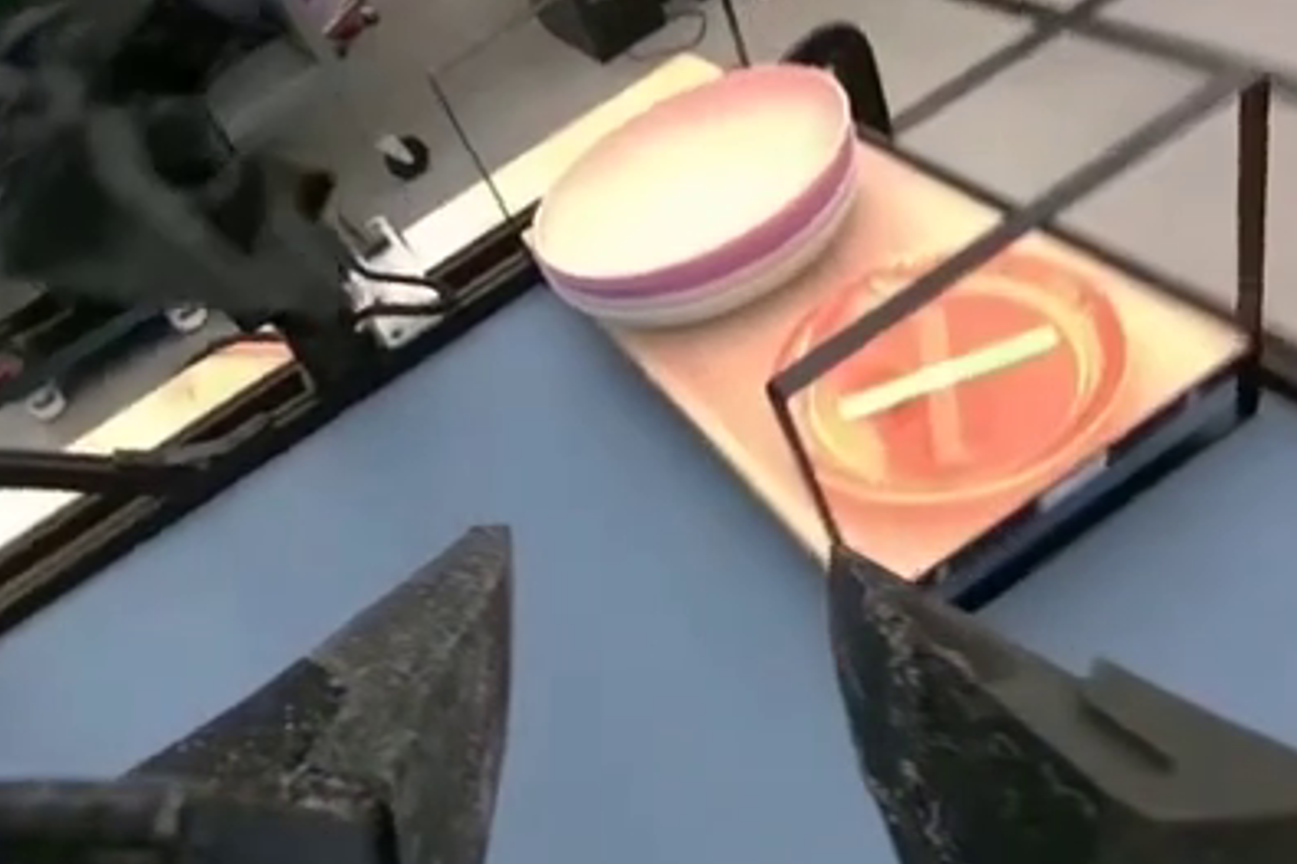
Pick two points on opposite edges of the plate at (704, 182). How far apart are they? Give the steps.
Real span: about 18.6 cm
Edges: (547, 271), (846, 105)
Apparent span = sqrt((846 - 547)^2 + (271 - 105)^2) = 342 px
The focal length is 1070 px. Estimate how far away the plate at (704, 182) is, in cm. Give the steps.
Distance = focal length * real span / apparent span = 1070 * 18.6 / 342 = 58.2 cm
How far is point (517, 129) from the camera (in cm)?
270.0
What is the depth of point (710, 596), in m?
0.515
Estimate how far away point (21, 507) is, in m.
0.818
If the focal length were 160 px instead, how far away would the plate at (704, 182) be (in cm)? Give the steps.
Distance = focal length * real span / apparent span = 160 * 18.6 / 342 = 8.7 cm
